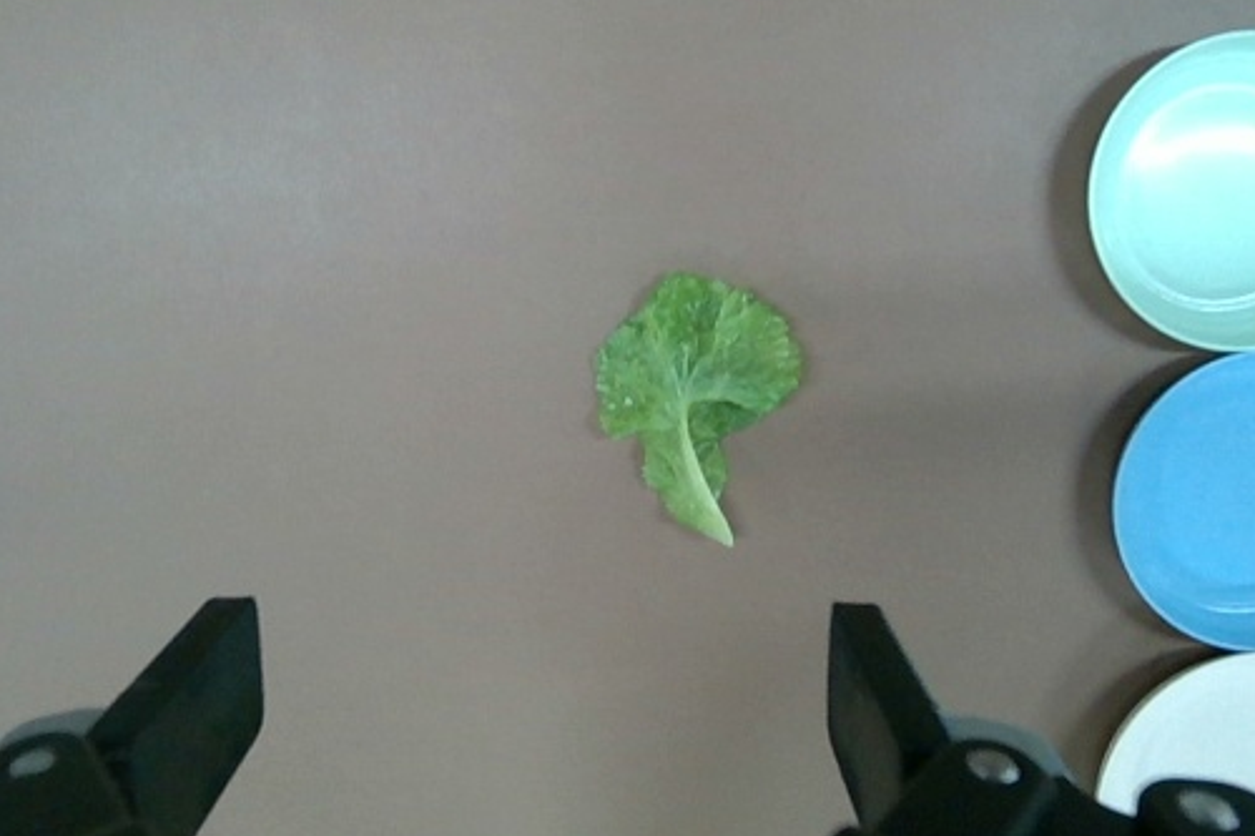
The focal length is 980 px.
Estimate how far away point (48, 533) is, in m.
0.643
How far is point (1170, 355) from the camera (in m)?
0.634
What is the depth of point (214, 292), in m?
0.630
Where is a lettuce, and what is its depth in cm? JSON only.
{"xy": [694, 367], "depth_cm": 61.9}
